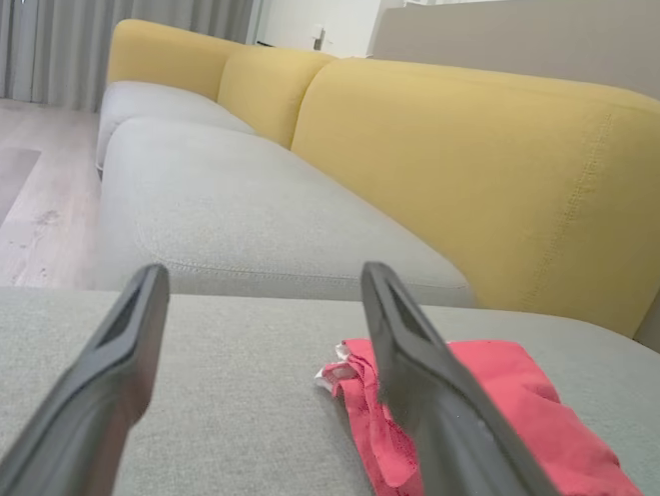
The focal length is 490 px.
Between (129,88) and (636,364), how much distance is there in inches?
85.93

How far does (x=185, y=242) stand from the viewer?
0.630 metres

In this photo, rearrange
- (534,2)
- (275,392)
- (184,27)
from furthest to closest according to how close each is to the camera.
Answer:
(184,27)
(534,2)
(275,392)

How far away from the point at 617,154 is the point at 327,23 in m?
1.839

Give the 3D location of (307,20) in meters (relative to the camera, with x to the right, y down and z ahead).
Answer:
(-0.122, -1.176, 2.503)

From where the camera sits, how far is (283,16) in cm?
284.2

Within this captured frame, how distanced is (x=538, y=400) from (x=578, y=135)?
2.011 feet

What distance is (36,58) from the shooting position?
9.726 feet

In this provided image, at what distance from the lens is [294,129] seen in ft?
5.773

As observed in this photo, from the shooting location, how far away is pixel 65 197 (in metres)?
1.580

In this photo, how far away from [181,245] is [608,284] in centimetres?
68.8

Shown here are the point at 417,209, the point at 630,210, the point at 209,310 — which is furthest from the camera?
the point at 417,209

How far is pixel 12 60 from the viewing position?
292.2cm

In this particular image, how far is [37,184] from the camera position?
5.382ft

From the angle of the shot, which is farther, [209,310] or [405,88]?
[405,88]

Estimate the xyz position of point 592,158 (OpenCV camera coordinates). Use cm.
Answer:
(38.5, -13.3, 77.4)

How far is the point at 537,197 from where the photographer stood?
818mm

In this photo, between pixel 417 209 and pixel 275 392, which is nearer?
pixel 275 392

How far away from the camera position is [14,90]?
2.967m

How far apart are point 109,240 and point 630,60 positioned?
106.8cm

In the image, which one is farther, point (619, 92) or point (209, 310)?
point (619, 92)

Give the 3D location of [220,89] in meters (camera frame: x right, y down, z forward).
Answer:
(-0.614, -0.885, 2.653)

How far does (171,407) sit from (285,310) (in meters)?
0.171
